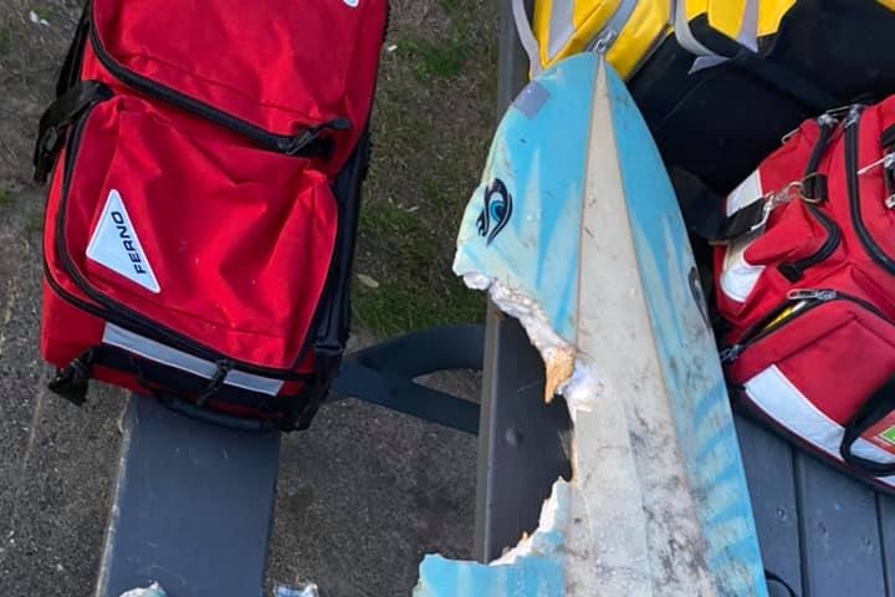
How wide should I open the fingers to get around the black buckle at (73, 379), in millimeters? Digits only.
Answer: 38
